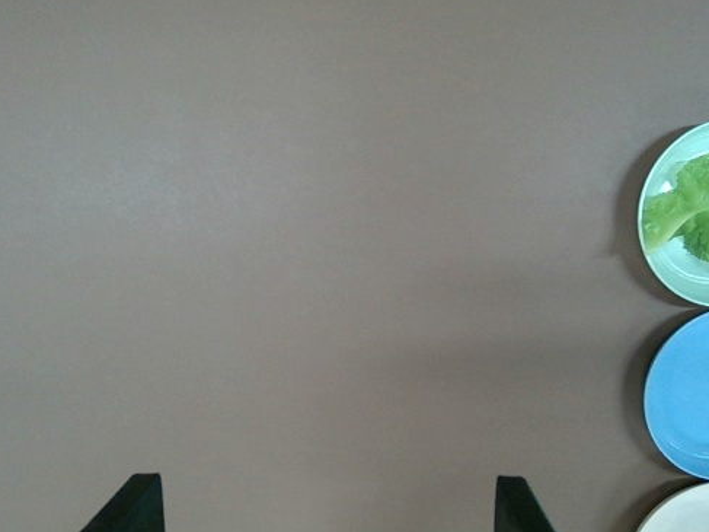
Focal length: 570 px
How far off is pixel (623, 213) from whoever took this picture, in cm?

61.3 cm.

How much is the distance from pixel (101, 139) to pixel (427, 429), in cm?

47.1 cm.

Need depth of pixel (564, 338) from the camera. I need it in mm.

621 mm.

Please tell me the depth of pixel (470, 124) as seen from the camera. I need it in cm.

60.4 cm.

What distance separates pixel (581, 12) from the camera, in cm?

59.6 cm.

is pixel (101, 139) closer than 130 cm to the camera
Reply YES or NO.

YES.

